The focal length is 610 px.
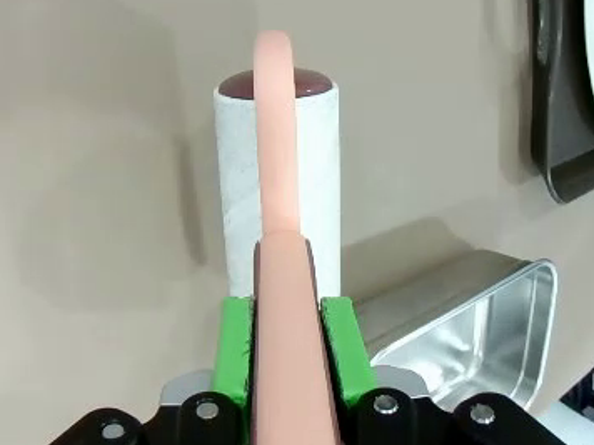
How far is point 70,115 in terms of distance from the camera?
0.222m

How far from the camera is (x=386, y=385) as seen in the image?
0.120 meters

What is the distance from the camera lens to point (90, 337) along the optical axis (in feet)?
0.827

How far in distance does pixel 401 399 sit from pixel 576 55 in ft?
1.297

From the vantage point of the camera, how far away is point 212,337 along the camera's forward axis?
0.957 ft

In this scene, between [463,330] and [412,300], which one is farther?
[463,330]

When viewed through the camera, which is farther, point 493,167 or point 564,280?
point 564,280

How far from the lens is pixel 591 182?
1.445ft

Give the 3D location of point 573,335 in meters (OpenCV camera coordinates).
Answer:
(0.275, 0.117, 0.558)

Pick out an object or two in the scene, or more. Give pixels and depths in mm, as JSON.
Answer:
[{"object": "roller", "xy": [277, 164], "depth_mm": 164}]

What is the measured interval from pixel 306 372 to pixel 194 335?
0.172 m

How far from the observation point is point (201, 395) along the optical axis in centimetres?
11.4

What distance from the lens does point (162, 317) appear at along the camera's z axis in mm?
272

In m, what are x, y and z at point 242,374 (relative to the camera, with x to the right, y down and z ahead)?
(-0.011, 0.031, 0.123)

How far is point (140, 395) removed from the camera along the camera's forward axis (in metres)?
0.275

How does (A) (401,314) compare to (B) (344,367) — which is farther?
(A) (401,314)

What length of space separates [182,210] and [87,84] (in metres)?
0.071

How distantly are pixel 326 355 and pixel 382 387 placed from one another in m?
0.016
